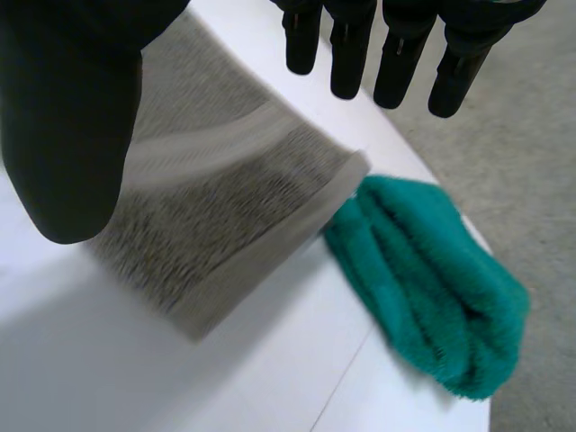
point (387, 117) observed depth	62.2 centimeters.
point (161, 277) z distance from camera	16.8 centimeters.
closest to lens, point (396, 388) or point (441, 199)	Point (396, 388).
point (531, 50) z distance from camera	49.5 centimeters.
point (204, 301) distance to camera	17.6 centimeters.
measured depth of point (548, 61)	49.0 centimeters.
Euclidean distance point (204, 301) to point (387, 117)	54.0 centimeters.
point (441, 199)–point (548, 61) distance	31.0 centimeters.
